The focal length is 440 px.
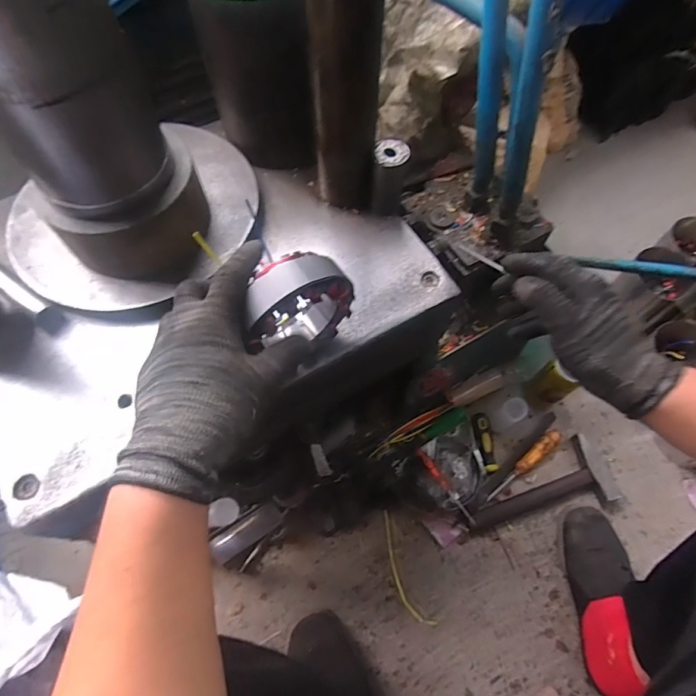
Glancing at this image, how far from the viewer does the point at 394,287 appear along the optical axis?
46.8 cm

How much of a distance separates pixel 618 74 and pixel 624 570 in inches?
45.14

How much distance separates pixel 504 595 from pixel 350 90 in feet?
2.48

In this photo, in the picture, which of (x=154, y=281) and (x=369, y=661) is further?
(x=369, y=661)

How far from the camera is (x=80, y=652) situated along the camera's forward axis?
231 mm

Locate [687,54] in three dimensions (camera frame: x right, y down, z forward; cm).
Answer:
(87.2, -75.3, 113.5)

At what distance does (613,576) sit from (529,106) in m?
0.68

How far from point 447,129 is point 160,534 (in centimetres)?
68.9

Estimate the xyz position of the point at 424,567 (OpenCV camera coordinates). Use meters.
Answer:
(0.128, 0.368, 0.741)

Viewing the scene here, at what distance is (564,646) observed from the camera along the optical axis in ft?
2.28

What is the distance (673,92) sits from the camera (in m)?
1.20

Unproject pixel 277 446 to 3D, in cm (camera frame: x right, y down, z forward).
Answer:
(-11.8, 16.5, 74.1)

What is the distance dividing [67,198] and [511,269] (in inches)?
15.78

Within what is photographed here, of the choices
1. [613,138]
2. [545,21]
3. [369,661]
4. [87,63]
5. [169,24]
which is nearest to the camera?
[87,63]

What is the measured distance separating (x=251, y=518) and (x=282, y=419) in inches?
7.19

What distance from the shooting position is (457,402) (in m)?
0.82

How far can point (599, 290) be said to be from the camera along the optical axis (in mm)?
370

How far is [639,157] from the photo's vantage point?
1189 mm

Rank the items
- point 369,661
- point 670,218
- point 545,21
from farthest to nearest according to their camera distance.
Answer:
point 670,218 > point 369,661 > point 545,21

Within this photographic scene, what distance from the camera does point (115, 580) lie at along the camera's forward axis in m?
0.24

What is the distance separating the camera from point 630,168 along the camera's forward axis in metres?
1.17

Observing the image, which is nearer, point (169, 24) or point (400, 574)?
point (169, 24)

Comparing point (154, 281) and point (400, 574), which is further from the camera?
point (400, 574)
